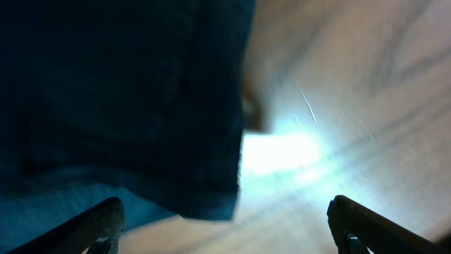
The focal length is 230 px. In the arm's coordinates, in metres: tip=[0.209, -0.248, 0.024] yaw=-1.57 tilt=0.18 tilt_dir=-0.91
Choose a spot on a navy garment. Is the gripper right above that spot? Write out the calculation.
Navy garment: pixel (121, 111)
Spot straight below the gripper: (216, 168)
Offset right in the picture ≈ -0.044 m
Offset up in the picture ≈ 0.034 m
Picture right, in the arm's axes = (cos(yaw), sin(yaw)) = (cos(-1.57), sin(-1.57)) = (0.001, -1.000)
Picture up, in the arm's axes = (-sin(yaw), cos(yaw)) = (1.000, 0.001)
Move = offset right · picture right + offset up · picture up = -0.044 · (0.001, -1.000) + 0.034 · (1.000, 0.001) = (0.034, 0.044) m
Target = tip + move = (0.209, -0.248) + (0.034, 0.044) = (0.243, -0.204) m
Distance to move = √(0.034² + 0.044²) = 0.056 m
Lined up (within 0.02 m)? 0.056 ≥ 0.02, so no
